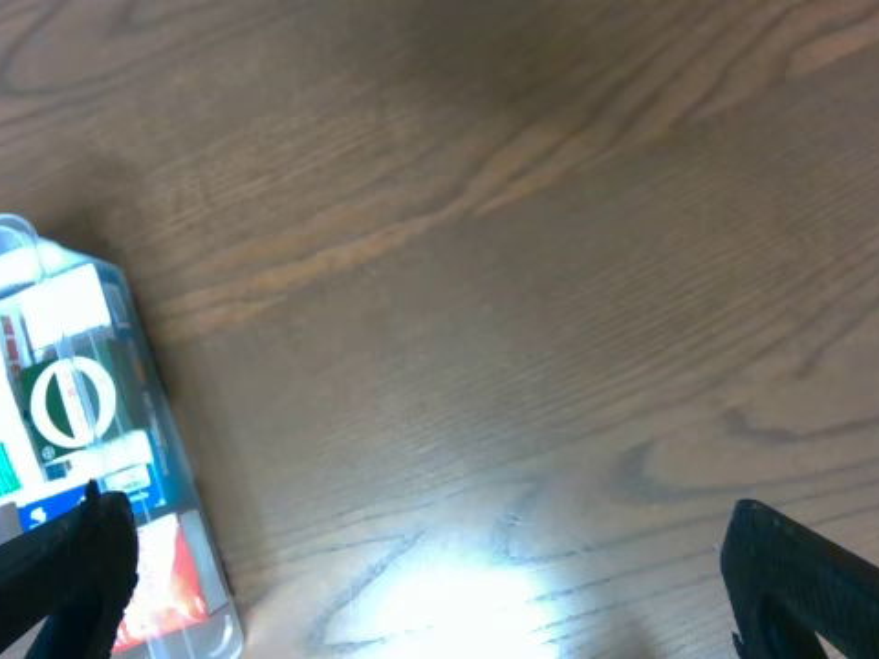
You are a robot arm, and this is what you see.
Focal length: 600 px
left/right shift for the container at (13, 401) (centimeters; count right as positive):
-27
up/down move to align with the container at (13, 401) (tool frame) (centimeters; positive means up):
-13
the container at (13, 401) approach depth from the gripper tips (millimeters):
248
